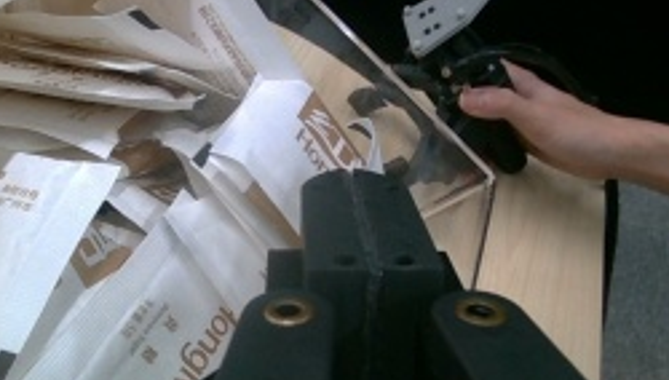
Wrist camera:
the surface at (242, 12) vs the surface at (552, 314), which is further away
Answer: When the surface at (242, 12) and the surface at (552, 314) are compared by camera distance, the farther is the surface at (552, 314).
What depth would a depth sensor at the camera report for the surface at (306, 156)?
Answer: The estimated depth of the surface at (306, 156) from the camera is 6.1 inches.
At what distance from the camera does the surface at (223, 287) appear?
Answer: Relative to the camera, the surface at (223, 287) sits at a depth of 4.9 inches.
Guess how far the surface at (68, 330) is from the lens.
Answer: The camera is separated from the surface at (68, 330) by 4.0 inches.
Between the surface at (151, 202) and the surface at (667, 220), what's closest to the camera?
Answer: Weighing the surface at (151, 202) against the surface at (667, 220) for camera distance, the nearer is the surface at (151, 202).
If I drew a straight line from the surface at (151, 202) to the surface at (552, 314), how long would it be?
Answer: The surface at (151, 202) and the surface at (552, 314) sit about 13.7 inches from each other.
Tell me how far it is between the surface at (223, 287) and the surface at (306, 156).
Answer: Straight-line distance, the surface at (223, 287) to the surface at (306, 156): 1.8 inches.
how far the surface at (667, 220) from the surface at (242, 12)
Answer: The Euclidean distance from the surface at (667, 220) to the surface at (242, 12) measures 65.2 inches.
